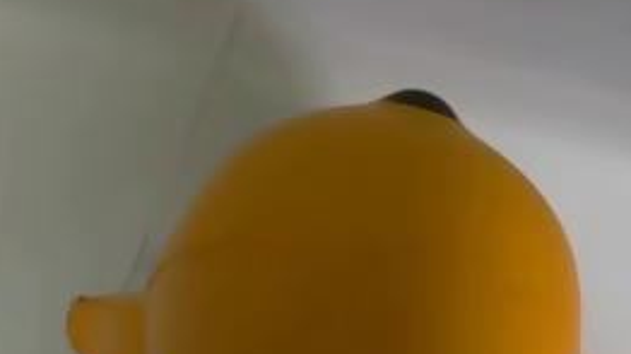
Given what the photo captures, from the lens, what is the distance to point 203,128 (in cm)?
20.6

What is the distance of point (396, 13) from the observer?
21.6cm

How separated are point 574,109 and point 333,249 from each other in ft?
0.468

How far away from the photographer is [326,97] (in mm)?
207

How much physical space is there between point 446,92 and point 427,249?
13.4cm

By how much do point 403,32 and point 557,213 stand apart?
0.210 feet

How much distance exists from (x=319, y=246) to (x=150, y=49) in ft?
0.506

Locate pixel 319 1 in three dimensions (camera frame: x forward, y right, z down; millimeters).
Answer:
(219, 1, -49)

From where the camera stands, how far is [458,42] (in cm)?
21.1

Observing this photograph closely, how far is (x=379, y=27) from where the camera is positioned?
0.705 ft

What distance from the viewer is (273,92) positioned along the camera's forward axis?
209 millimetres

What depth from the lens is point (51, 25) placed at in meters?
0.223

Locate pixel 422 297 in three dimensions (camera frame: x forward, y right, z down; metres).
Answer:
(0.074, 0.010, 0.011)

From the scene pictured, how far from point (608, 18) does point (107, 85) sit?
136 mm

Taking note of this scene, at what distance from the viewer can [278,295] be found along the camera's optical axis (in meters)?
0.075

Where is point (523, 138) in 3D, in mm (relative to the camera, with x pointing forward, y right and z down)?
(198, 53, -10)

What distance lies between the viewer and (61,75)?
0.216 meters
